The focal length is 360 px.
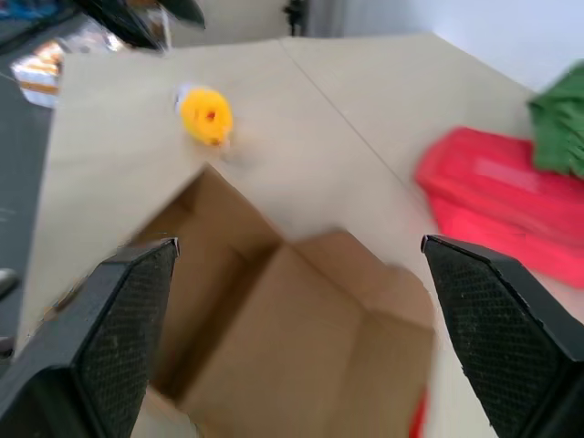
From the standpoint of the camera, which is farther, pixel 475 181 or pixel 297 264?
pixel 475 181

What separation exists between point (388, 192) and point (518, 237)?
0.14m

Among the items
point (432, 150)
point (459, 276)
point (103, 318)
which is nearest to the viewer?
point (103, 318)

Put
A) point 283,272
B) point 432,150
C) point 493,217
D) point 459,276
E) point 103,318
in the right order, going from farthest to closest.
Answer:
1. point 432,150
2. point 493,217
3. point 283,272
4. point 459,276
5. point 103,318

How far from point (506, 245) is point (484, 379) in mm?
324

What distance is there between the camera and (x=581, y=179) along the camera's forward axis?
413mm

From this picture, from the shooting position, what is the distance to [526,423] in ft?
0.21

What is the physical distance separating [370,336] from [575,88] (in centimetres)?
43.9

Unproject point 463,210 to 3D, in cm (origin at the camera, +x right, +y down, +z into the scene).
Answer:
(18.0, -0.8, 36.7)

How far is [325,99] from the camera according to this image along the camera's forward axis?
583 millimetres

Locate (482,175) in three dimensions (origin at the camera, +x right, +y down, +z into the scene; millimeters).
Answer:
(228, -49, 417)

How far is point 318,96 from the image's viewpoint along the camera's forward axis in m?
0.59

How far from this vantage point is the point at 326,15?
1.04 meters

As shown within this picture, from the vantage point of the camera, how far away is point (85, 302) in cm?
6.4

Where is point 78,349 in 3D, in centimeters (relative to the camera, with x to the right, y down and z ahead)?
(-3.2, 2.0, 5.5)

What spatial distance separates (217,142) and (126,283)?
40.3cm

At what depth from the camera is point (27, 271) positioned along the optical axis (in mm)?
320

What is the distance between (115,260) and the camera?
0.08m

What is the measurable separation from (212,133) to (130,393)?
39.4cm

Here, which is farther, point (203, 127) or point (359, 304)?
point (203, 127)

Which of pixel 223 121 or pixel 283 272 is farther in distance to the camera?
pixel 223 121

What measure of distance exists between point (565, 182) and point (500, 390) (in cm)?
45.0

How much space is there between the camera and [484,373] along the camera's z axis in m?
0.07
